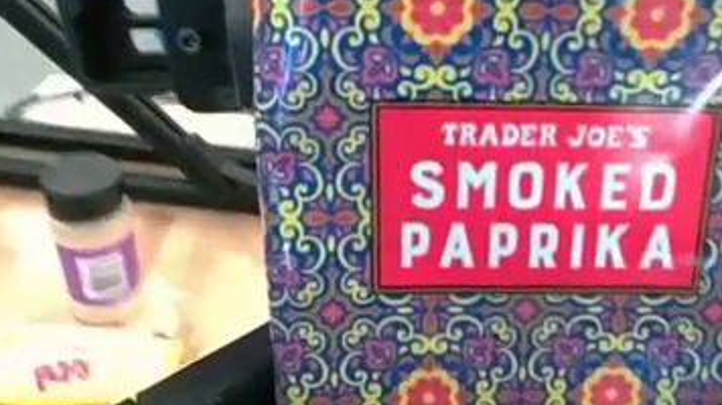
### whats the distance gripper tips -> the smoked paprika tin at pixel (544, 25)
0.06 m.

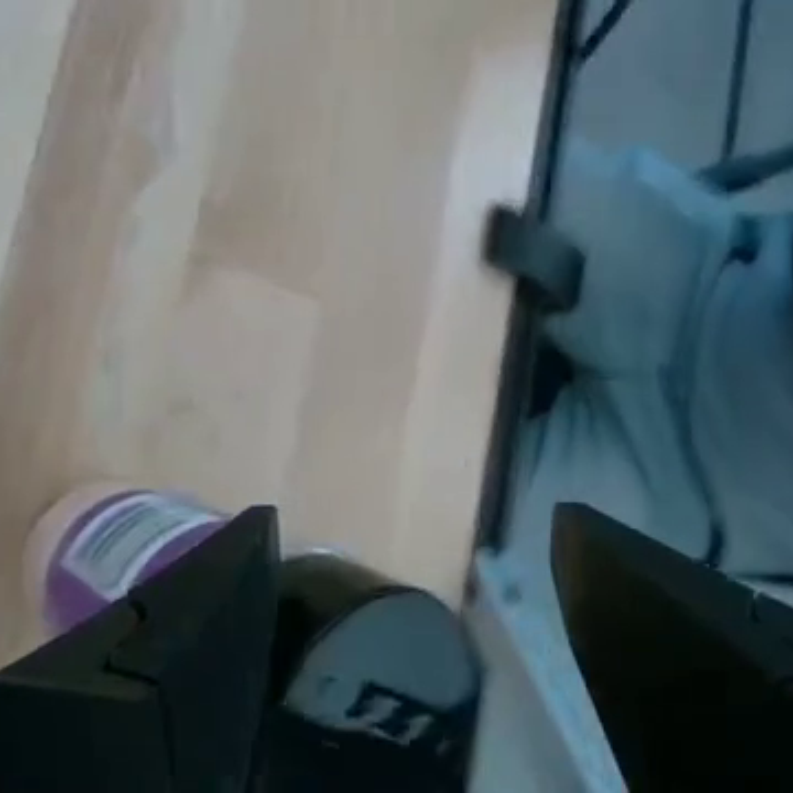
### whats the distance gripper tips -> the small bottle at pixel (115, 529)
0.08 m.

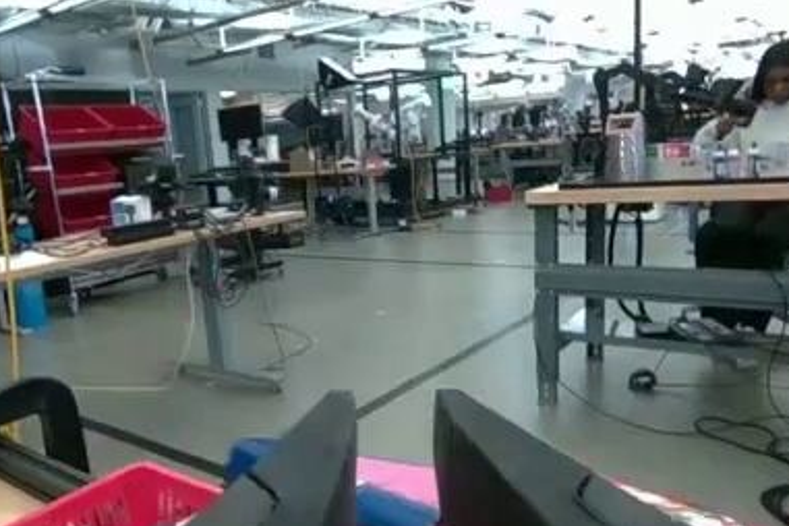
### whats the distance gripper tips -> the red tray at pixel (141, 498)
0.27 m.

